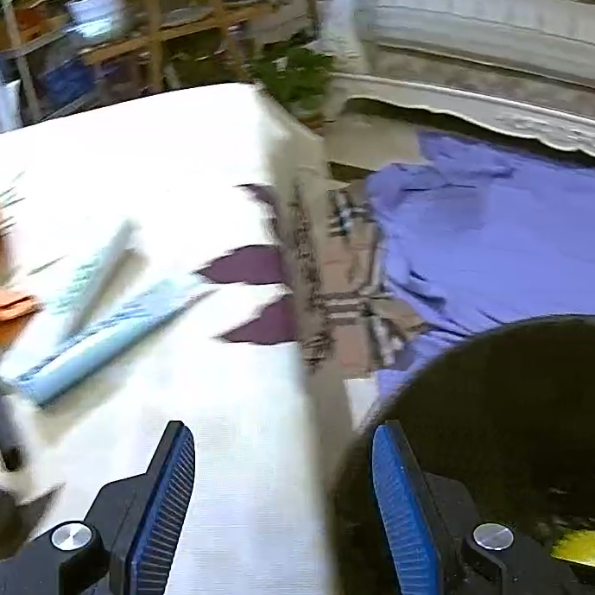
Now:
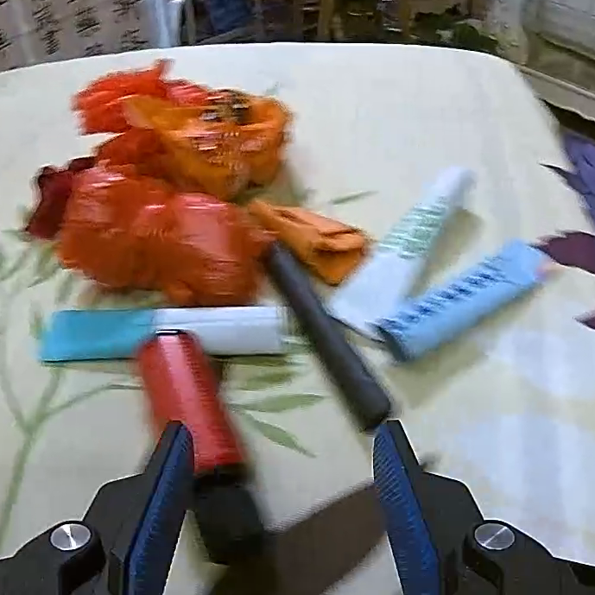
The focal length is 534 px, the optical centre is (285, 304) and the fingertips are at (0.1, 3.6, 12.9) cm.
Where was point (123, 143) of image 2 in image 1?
out of view
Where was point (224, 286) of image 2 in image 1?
out of view
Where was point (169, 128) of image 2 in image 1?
out of view
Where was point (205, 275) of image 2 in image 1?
out of view
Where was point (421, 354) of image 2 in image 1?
[50, 399]
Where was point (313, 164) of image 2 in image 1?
[23, 242]
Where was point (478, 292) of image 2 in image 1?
[107, 332]
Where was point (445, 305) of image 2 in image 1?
[70, 351]
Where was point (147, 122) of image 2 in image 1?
out of view
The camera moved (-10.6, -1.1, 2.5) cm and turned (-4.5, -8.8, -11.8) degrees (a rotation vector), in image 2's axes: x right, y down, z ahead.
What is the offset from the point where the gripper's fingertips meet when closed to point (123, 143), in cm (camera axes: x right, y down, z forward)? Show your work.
In image 1: out of view, so can't triangulate
Depth by eye ≈ 23.4 cm
Right of the camera ≈ -7.6 cm
Down from the camera ≈ -7.5 cm
From the fingertips = (right, down, depth) − fingertips = (-7.6, -7.5, 23.4) − (0.1, 3.6, 12.9) = (-7.7, -11.1, 10.5) cm
Would closing now pinch that exact spot? no
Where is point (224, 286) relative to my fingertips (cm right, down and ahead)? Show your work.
In image 1: out of view, so can't triangulate
Depth by eye ≈ 19.0 cm
Right of the camera = (x − centre x) × depth ÷ focal length = (224 − 285) × 19.0 ÷ 534 = -2.2 cm
Down from the camera = (y − centre y) × depth ÷ focal length = (286 − 304) × 19.0 ÷ 534 = -0.6 cm
From the fingertips = (right, down, depth) − fingertips = (-2.2, -0.6, 19.0) − (0.1, 3.6, 12.9) = (-2.3, -4.2, 6.1) cm
Would closing now pinch that exact spot? no
